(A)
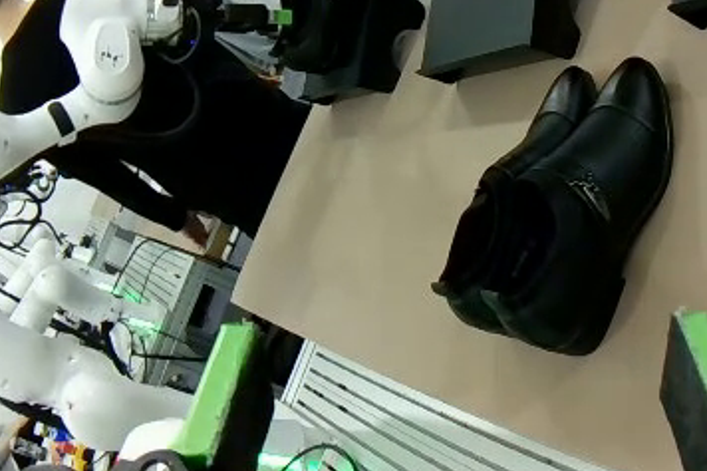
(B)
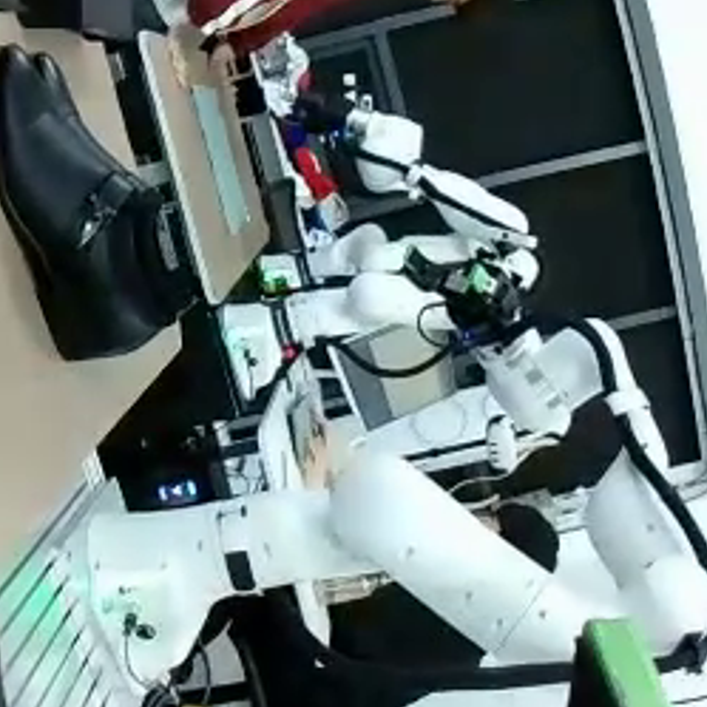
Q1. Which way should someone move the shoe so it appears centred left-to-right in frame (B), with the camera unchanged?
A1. right

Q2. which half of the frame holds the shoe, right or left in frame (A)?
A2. right

